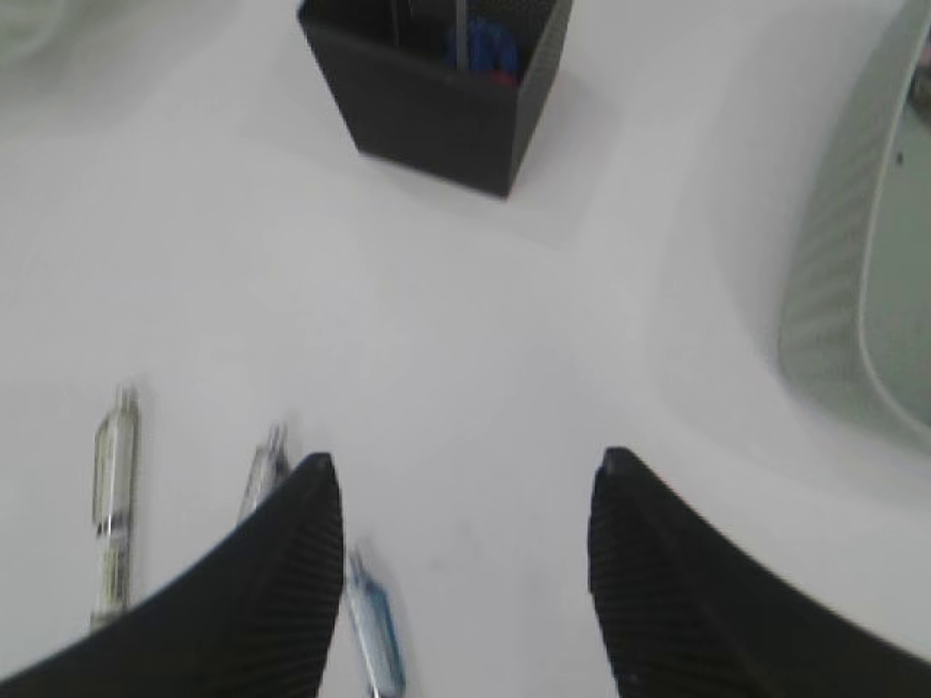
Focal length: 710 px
Prompt: How far forward until the jaws are level with the grey-green perforated basket seen at (860,247)?
Response: 10.4 cm

Prompt: Where is the grey-green perforated basket seen at (860,247) left-right relative to the gripper fingers, and how far?
Response: 12.2 cm right

